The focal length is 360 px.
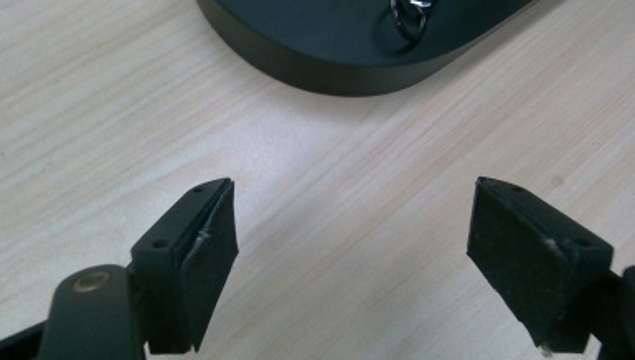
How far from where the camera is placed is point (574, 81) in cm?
18.2

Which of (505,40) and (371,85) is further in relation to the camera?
(505,40)

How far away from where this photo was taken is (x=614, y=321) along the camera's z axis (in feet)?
0.210

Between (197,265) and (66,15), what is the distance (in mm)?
146

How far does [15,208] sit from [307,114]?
12.2cm

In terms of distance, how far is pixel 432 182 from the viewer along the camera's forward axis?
6.40 inches

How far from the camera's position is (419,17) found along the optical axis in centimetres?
17.3

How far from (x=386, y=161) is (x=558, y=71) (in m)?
0.105

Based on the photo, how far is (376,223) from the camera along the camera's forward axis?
15.6 centimetres

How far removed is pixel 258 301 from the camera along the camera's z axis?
14.5cm

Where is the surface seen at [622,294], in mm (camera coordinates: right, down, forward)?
(54, 20, 63)

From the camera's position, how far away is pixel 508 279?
0.269 feet

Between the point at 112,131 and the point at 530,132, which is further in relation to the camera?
the point at 530,132

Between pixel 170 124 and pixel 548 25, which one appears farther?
pixel 548 25

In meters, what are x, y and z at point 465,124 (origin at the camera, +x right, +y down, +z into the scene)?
(0.071, -0.026, 0.170)

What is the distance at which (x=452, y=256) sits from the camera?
0.158 m

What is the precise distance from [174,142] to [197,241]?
0.290 ft
